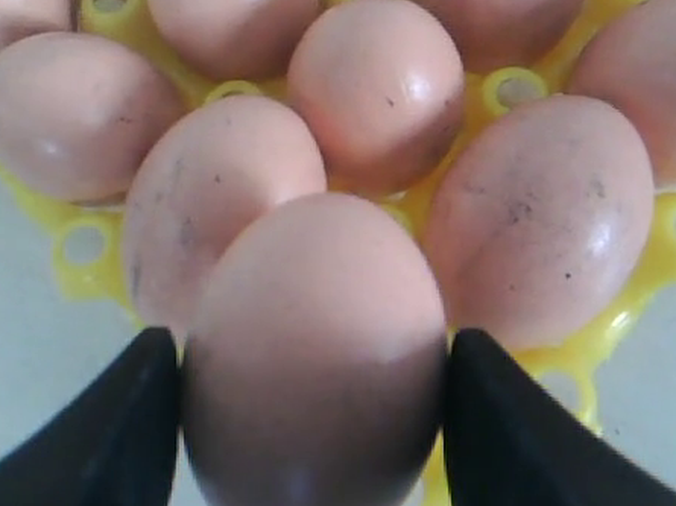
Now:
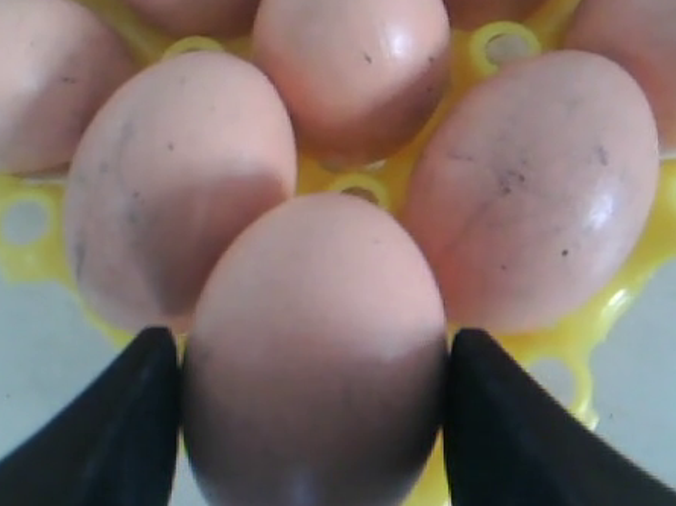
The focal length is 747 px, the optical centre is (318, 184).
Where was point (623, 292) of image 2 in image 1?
[625, 314]
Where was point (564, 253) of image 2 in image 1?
[567, 276]
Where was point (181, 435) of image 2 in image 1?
on the gripper
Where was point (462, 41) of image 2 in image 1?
[476, 85]
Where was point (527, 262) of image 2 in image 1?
[534, 283]
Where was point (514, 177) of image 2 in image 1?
[521, 207]
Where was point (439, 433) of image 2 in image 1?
on the gripper
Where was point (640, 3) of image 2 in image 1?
[635, 53]
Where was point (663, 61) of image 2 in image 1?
[656, 105]
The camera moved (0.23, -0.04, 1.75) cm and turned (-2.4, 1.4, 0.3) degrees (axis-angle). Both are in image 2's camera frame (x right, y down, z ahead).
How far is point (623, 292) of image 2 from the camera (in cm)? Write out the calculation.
Match in image 1: (625, 314)
Lens distortion: small
Corrected for the turn = (625, 314) rotated by (2.4, -1.4, -0.3) degrees = (603, 279)
Shift in x = 603 − 623 = -20 px
Pixels from centre = 603 − 318 = 285 px
Depth = (focal length × move right − pixels from centre × move ahead) ÷ shift = (747 × 0.23 − 285 × 1.75) ÷ (-20) = (171.81 − 498.75) ÷ (-20) = -326.94 ÷ (-20) = 16.3 cm
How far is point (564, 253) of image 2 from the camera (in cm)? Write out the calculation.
Match in image 1: (567, 276)
Lens distortion: small
Corrected for the turn = (567, 276) rotated by (2.4, -1.4, -0.3) degrees = (546, 243)
Shift in x = 546 − 564 = -18 px
Pixels from centre = 546 − 318 = 228 px
Depth = (focal length × move right − pixels from centre × move ahead) ÷ shift = (747 × 0.23 − 228 × 1.75) ÷ (-18) = (171.81 − 399) ÷ (-18) = -227.19 ÷ (-18) = 12.6 cm
